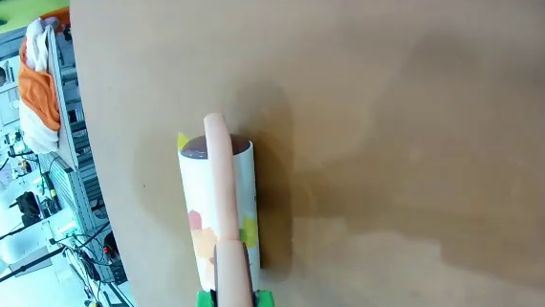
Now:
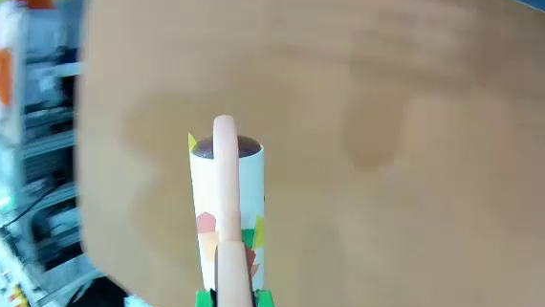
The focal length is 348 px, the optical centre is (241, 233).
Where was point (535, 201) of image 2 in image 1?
out of view
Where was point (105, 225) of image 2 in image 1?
[146, 292]
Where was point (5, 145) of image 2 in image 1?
[63, 167]
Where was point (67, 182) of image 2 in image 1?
hidden
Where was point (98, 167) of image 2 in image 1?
[125, 225]
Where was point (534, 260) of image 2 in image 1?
out of view
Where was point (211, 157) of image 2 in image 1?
moved
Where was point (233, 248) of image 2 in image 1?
moved
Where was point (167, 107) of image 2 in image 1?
[176, 160]
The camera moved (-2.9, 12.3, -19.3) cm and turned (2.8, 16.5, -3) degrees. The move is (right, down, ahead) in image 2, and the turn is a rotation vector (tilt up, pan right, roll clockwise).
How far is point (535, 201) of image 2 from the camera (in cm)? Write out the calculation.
Match in image 1: out of view, so can't triangulate
Depth by eye: about 23.1 cm
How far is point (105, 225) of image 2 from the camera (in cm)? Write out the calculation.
Match in image 1: (146, 292)
Lens distortion: too large to triangulate
Depth by eye: about 65.5 cm
